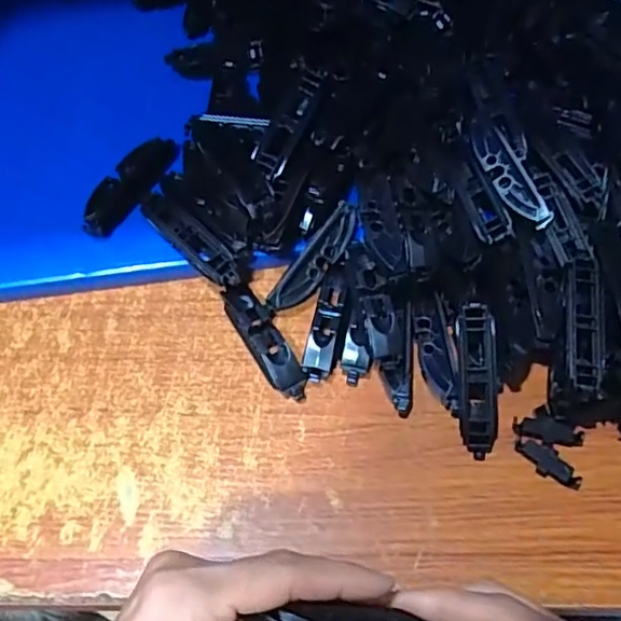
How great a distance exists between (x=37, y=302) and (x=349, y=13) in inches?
11.21

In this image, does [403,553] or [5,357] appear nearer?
[403,553]

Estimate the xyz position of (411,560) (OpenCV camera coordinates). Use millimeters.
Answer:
(49, 123, 304)

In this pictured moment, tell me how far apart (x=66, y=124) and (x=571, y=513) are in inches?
17.58

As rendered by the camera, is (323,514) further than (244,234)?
No

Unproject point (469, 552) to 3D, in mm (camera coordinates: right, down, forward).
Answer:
(78, 119, 305)

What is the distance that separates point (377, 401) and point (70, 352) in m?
0.180

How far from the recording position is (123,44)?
1.665 ft

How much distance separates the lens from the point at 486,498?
1.044 feet

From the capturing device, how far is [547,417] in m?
0.334

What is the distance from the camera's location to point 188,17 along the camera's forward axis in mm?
470

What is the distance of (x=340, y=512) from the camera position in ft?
1.033

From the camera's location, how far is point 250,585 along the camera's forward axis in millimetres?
206

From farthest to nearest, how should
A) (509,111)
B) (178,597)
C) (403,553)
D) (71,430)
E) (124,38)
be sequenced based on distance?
(124,38) > (509,111) > (71,430) > (403,553) > (178,597)

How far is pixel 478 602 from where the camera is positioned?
22.7cm

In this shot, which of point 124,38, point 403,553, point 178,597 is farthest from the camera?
point 124,38

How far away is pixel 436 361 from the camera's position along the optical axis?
34.2cm

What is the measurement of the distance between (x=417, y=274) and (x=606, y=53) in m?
0.246

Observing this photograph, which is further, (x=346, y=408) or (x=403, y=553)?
(x=346, y=408)

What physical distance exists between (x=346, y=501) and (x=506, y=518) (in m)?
0.081

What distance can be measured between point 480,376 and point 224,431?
0.140 metres

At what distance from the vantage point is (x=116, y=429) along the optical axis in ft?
1.103

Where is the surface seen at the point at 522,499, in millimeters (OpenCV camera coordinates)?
(109, 97, 319)
